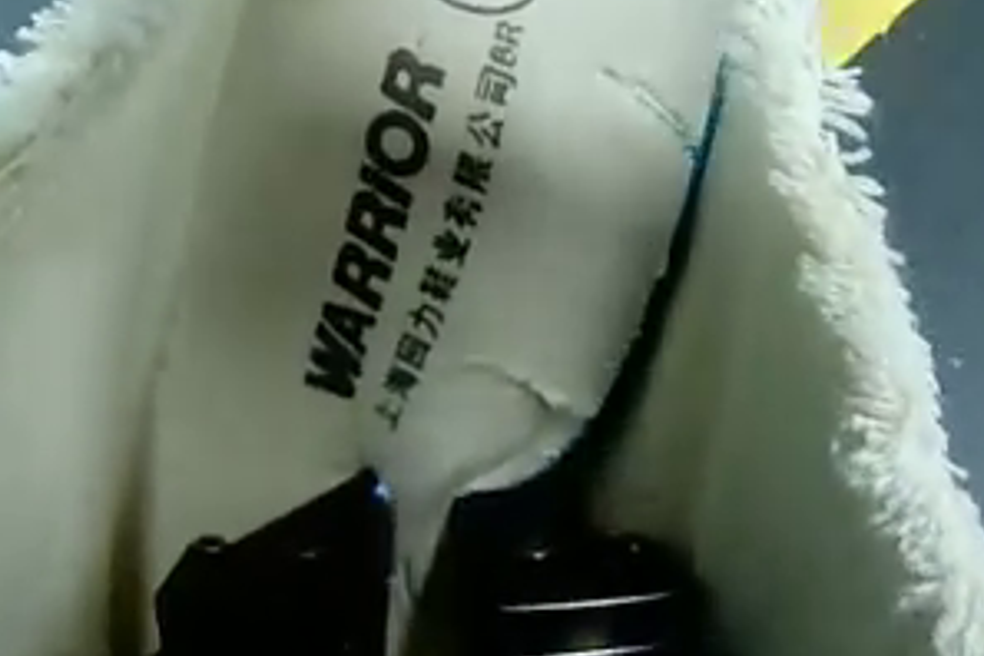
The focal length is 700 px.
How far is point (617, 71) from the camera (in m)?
0.08
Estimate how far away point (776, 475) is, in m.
0.06
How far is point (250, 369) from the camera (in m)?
0.09
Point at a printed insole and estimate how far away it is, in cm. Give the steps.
Position in the image: (468, 87)
Edges: (213, 126), (669, 240)
Size in pixels = √((669 − 213)² + (240 − 126)²) = 470 px
Physical size ≈ 6.0 cm
Depth = focal length × physical size / size in pixels = 700 × 6.0 / 470 = 8.9 cm
